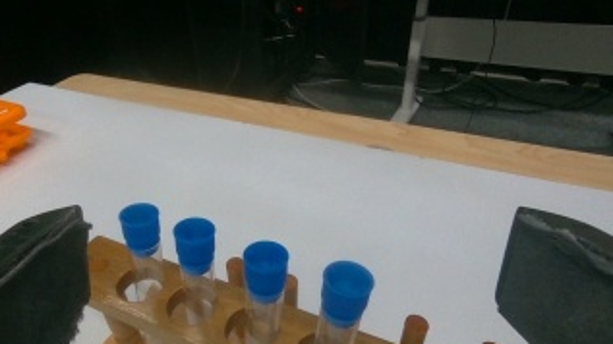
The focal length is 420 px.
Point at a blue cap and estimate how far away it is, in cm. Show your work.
Position in the image: (265, 254)
Endpoints: (265, 242), (265, 302)
Size in pixels = 302 − 242 = 60 px
Actual size ≈ 2.1 cm
Depth = focal length × actual size / size in pixels = 420 × 2.1 / 60 = 14.7 cm
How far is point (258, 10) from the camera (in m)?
1.569
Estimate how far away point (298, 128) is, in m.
0.507
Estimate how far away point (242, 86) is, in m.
1.696
